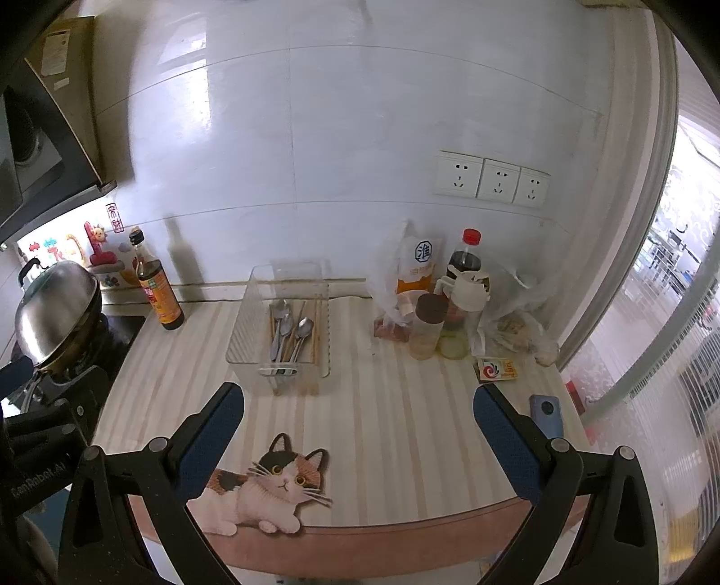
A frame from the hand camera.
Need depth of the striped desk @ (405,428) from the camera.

Approximately 40.6 cm

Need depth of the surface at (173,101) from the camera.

Approximately 30.5 cm

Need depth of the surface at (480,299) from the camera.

Approximately 41.4 cm

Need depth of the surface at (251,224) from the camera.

Approximately 50.4 cm

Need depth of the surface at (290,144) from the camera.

Approximately 40.4 cm

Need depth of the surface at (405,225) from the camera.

Approximately 50.8 cm

